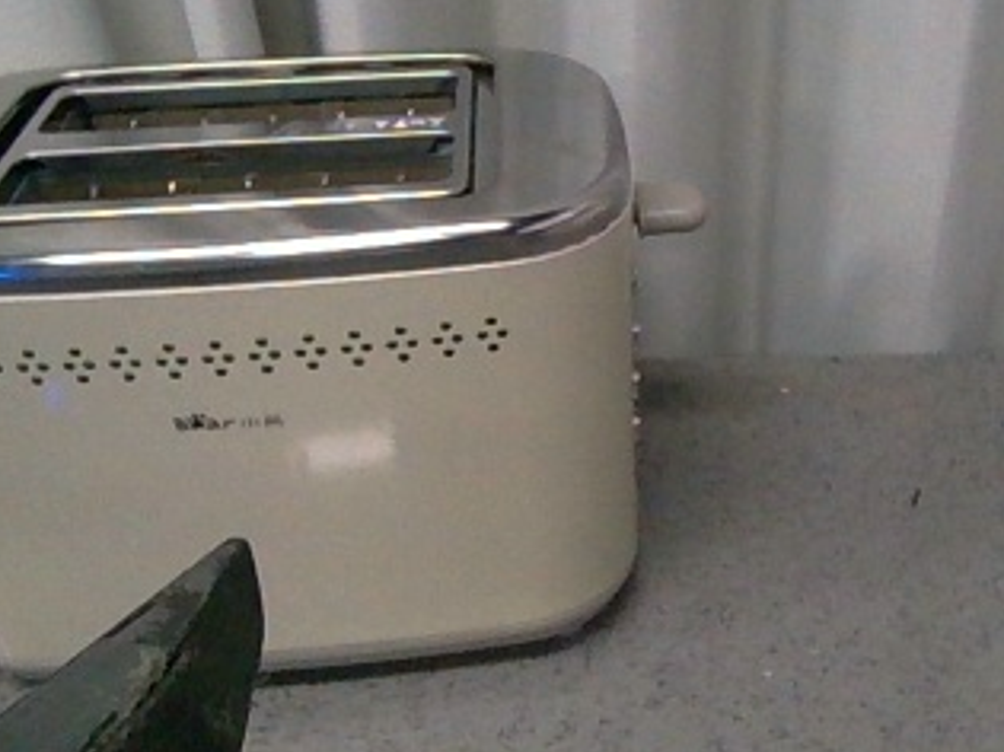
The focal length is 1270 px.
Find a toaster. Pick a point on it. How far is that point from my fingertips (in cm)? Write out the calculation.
Where the fingertips would meet: at (752, 574), depth ~ 10.0 cm
Toaster: at (301, 307), depth ~ 36.3 cm
Ahead = object depth - fingertip depth = 36.3 - 10.0 = 26.3 cm
Right of the fingertips ~ -10.8 cm
Down from the fingertips ~ -1.7 cm
Straight-line distance = sqrt(ahead**2 + right**2 + down**2) = sqrt(26.3**2 + (-10.8)**2 + (-1.7)**2) = 28.5 cm
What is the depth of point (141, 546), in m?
0.40
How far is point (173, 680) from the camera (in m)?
0.08
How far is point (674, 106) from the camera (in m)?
0.58
